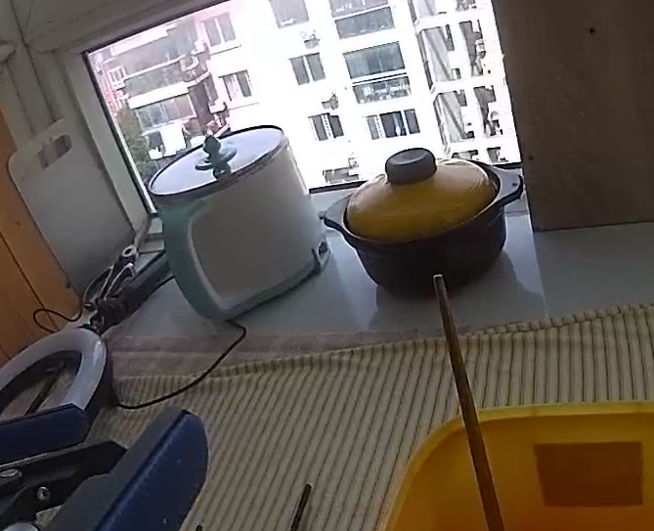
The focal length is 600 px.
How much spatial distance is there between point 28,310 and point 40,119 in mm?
259

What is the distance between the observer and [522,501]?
0.844ft

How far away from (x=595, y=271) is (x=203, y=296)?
37.8cm

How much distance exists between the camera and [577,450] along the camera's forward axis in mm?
235

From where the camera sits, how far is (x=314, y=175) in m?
0.786

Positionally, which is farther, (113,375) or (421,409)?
(113,375)

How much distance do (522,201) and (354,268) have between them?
7.77 inches

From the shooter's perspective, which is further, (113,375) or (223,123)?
(223,123)

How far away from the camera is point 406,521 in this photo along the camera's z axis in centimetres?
22.3

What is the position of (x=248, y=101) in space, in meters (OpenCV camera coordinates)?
(-0.106, -0.209, 0.754)

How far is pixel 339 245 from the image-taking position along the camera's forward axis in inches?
27.13

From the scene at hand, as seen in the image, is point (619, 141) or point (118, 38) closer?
point (619, 141)

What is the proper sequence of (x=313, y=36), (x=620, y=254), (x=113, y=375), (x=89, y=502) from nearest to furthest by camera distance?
1. (x=89, y=502)
2. (x=620, y=254)
3. (x=113, y=375)
4. (x=313, y=36)

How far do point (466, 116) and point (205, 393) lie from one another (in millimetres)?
417

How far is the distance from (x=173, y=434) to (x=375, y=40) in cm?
62.0

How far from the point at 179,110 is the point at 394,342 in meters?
0.477

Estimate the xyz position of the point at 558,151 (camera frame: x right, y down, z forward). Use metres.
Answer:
(0.223, -0.111, 0.544)

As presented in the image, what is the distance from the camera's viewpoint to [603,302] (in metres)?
0.469

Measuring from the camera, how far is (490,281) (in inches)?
21.59

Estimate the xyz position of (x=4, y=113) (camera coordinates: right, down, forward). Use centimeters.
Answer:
(-44.0, -18.9, 70.0)

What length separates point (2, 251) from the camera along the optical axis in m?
0.662

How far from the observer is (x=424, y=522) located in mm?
233

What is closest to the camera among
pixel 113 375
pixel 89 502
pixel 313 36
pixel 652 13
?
pixel 89 502
